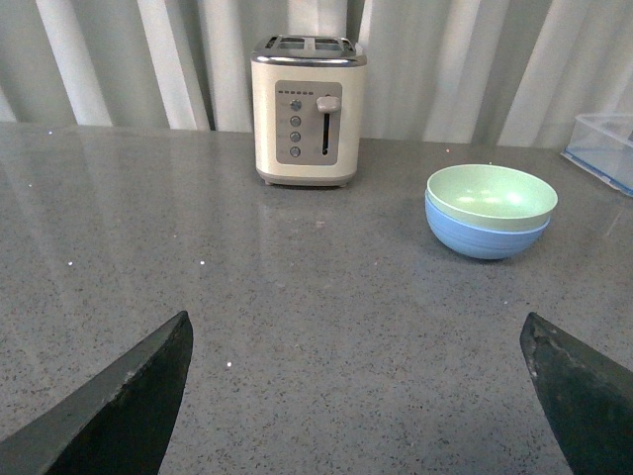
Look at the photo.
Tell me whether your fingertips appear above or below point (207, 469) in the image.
The fingertips appear above point (207, 469) in the image.
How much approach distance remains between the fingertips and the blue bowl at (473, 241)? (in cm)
28.4 cm more.
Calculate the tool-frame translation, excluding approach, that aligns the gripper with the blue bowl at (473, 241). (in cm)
Move 15.8 cm to the right and 13.8 cm down.
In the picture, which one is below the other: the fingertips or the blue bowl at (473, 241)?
In the picture, the fingertips are below the blue bowl at (473, 241).
